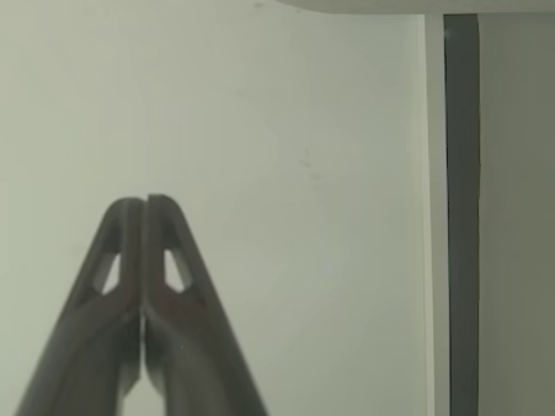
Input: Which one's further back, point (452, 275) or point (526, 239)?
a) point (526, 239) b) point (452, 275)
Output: b)
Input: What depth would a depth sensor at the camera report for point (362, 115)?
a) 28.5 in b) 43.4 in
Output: a)
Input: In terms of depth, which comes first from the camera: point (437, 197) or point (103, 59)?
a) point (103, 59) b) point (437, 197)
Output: a)
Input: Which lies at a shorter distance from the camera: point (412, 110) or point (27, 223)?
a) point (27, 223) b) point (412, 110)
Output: a)
